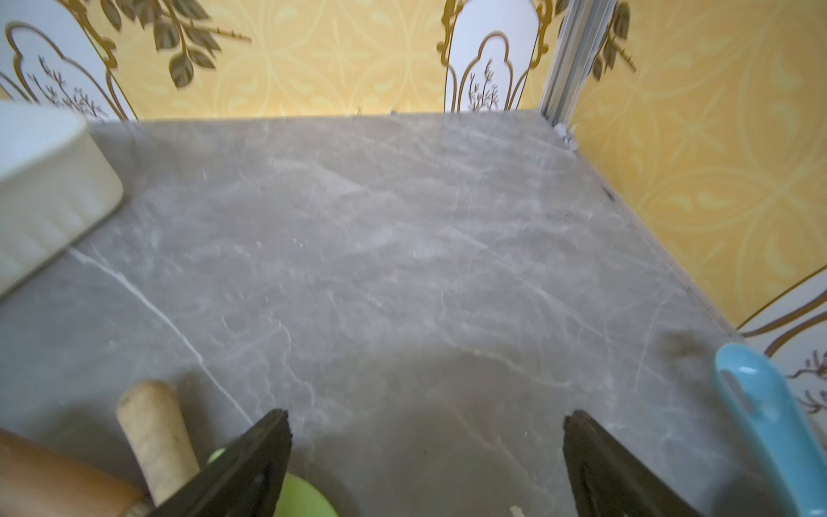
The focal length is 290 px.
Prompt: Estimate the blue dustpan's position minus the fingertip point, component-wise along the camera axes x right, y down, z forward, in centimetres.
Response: (17.7, 2.9, 5.4)

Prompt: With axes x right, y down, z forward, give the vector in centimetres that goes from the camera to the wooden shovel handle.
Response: (-12.8, 7.9, 14.1)

